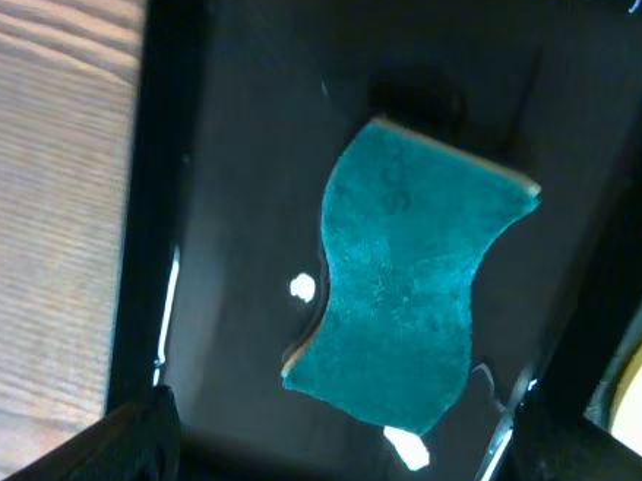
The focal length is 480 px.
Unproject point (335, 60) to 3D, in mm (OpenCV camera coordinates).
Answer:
(6, -71, 187)

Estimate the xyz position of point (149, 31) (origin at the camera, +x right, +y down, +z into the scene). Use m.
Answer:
(-0.057, -0.069, 0.161)

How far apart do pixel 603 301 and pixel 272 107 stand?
0.15 m

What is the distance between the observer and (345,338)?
19.3 cm

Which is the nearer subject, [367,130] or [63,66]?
[367,130]

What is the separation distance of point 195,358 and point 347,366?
3.24 inches

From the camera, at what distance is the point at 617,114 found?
0.577ft

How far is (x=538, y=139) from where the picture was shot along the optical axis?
0.18 m

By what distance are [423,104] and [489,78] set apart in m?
0.03

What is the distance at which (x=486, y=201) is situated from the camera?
0.551ft

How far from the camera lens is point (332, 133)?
19.5 cm

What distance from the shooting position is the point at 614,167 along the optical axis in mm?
182

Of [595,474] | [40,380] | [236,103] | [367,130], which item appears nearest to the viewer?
[595,474]

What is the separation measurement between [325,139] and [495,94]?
0.227 feet

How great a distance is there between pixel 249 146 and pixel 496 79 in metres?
0.10

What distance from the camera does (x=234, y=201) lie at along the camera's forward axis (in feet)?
0.69

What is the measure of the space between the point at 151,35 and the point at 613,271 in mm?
190

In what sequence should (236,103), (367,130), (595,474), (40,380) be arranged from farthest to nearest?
(40,380)
(236,103)
(367,130)
(595,474)

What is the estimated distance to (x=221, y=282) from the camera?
0.22m

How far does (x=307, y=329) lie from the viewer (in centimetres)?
22.1

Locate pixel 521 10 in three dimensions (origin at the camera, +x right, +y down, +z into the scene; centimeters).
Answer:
(7.4, -8.5, 17.2)

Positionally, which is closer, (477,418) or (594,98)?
(594,98)

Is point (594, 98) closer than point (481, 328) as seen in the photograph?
Yes
